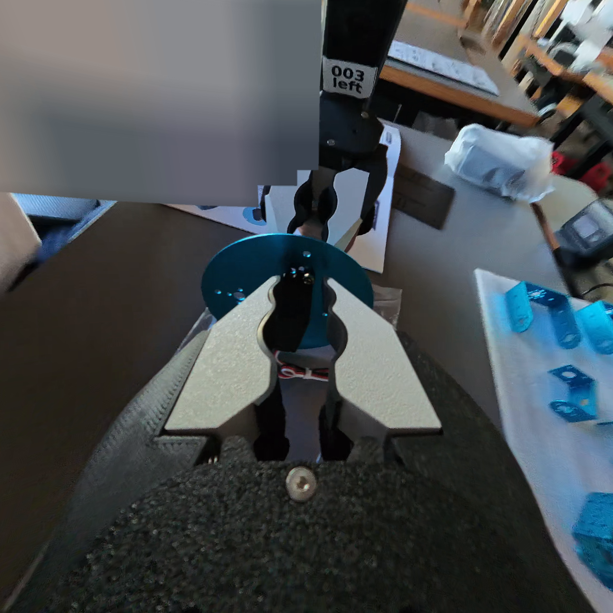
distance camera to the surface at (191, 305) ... 0.239 m.
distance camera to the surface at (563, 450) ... 0.226 m.
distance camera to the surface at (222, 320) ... 0.100 m.
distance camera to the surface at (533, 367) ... 0.268 m.
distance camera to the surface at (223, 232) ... 0.295 m.
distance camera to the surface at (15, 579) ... 0.134 m.
